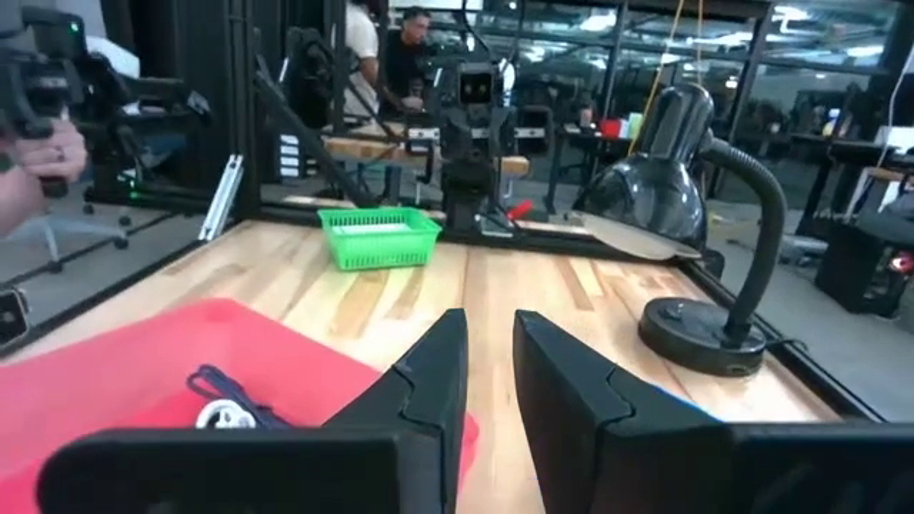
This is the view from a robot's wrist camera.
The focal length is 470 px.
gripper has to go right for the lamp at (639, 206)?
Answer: yes
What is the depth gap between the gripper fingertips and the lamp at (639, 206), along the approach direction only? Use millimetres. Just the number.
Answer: 313
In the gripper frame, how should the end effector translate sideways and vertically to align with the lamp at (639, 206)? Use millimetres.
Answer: 156 right; 52 down
